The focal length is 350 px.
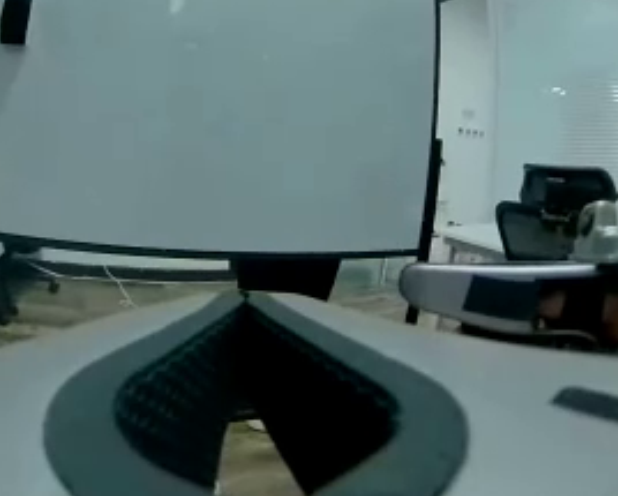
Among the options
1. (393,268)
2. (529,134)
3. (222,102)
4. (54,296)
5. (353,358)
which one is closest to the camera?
(353,358)

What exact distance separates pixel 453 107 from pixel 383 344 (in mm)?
2851

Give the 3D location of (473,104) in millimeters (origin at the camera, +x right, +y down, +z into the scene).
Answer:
(1245, -957, 2355)

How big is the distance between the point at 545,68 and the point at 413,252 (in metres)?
1.829

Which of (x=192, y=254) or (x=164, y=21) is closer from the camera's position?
(x=164, y=21)

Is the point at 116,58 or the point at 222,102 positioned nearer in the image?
the point at 116,58

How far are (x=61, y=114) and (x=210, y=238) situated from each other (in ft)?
1.302

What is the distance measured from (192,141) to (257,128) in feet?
0.470

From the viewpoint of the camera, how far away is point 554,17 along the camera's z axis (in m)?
1.700

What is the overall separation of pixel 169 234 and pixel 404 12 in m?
0.823

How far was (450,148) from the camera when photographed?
258.7 cm

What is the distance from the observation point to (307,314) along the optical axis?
4.08 inches

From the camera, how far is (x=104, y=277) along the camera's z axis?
2.267m

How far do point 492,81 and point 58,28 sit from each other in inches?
99.63

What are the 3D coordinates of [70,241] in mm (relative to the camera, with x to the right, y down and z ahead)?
(-458, 14, 599)

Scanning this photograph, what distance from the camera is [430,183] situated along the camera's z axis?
975 millimetres

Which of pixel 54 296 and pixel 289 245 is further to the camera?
pixel 54 296

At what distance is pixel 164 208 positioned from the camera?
2.179 feet

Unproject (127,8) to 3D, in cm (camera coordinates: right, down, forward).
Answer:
(-34.6, -44.8, 49.8)

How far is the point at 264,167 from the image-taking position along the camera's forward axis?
73.4 centimetres

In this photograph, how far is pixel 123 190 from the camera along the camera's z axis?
615mm

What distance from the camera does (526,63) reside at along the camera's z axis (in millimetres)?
1946

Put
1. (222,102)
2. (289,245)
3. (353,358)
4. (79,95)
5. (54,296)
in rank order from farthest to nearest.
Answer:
(54,296) > (289,245) > (222,102) > (79,95) > (353,358)
